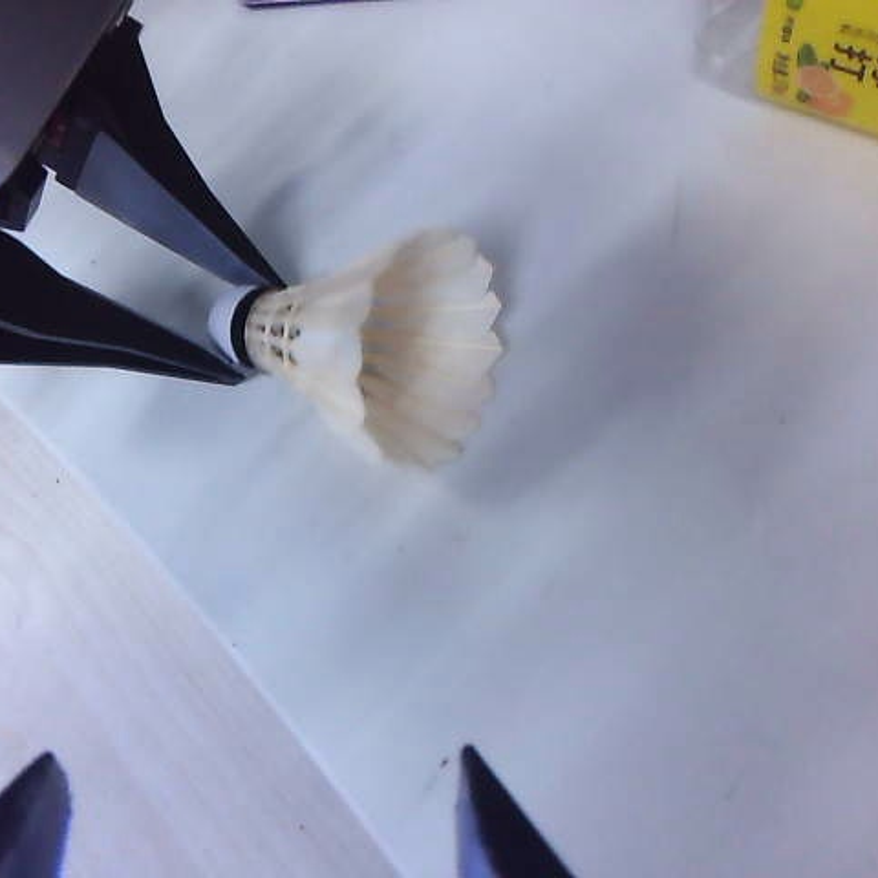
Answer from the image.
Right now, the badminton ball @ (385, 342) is 14.8 cm from the gripper tips.
